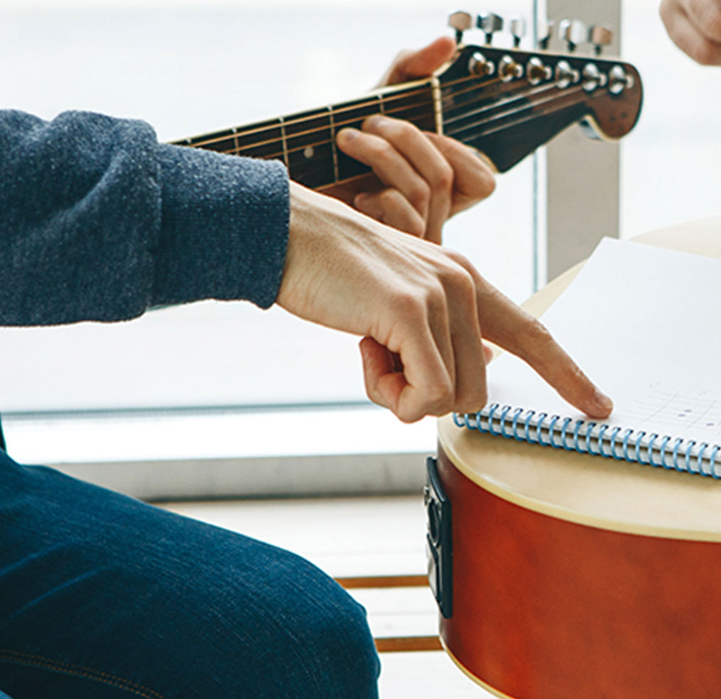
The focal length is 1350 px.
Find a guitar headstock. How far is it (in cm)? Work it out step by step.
Location: (533, 89)
Endpoints: (440, 94), (640, 87)
Apparent size = √((640 − 440)² + (94 − 87)²) = 200 px
Actual size ≈ 17.3 cm
Depth = focal length × actual size / apparent size = 1350 × 17.3 / 200 = 116.8 cm
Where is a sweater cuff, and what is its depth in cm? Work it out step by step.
Location: (219, 228)
Endpoints: (217, 153), (219, 299)
Apparent size = √((219 − 217)² + (299 − 153)²) = 146 px
Actual size ≈ 8.3 cm
Depth = focal length × actual size / apparent size = 1350 × 8.3 / 146 = 76.7 cm
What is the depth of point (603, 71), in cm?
116.4
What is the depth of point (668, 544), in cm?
71.1
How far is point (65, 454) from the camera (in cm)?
153.9
